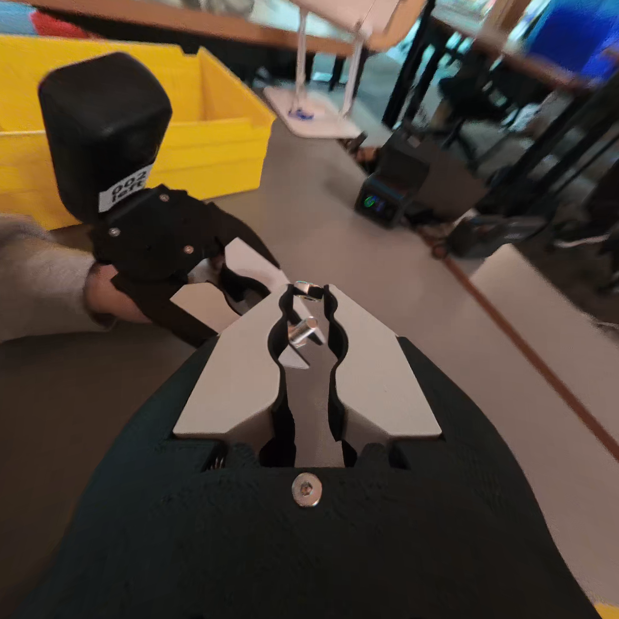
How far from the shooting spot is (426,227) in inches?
17.66

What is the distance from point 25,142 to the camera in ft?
0.71

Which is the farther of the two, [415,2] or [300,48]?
[300,48]

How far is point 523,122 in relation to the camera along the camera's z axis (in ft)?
9.52

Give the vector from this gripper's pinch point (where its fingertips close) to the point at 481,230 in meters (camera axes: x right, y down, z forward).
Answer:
(0.254, -0.103, 0.229)

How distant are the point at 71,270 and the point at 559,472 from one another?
46.9 centimetres

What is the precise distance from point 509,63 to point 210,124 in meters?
1.81

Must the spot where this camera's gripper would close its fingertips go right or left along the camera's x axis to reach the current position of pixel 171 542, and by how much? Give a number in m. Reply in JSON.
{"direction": "left", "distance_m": 0.023}

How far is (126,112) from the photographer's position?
0.329 ft

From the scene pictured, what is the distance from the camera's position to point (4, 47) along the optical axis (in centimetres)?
29.2

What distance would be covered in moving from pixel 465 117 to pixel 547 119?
1779 mm

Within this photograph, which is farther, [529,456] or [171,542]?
[529,456]

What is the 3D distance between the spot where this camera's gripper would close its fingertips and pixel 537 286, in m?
0.46

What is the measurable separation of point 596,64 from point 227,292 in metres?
1.91

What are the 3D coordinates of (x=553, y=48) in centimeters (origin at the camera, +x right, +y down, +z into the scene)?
(109.2, -116.6, 116.1)

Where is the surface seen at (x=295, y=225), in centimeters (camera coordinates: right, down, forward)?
(-2.1, -12.3, 38.0)

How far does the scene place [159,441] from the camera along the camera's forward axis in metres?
0.06

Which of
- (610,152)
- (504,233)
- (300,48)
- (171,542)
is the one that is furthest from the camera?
(610,152)

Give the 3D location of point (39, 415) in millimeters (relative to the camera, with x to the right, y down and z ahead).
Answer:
(-204, 80, 196)

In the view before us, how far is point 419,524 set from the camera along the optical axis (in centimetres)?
4.5

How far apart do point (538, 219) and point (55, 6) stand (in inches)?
32.07

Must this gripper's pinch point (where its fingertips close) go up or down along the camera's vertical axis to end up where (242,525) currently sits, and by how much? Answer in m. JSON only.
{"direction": "down", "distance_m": 0.051}

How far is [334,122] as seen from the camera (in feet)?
1.95

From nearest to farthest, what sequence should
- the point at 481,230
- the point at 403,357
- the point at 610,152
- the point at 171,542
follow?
the point at 171,542, the point at 403,357, the point at 481,230, the point at 610,152

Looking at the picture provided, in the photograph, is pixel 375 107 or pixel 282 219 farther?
pixel 375 107

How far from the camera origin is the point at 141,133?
0.365 feet

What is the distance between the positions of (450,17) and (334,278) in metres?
2.15
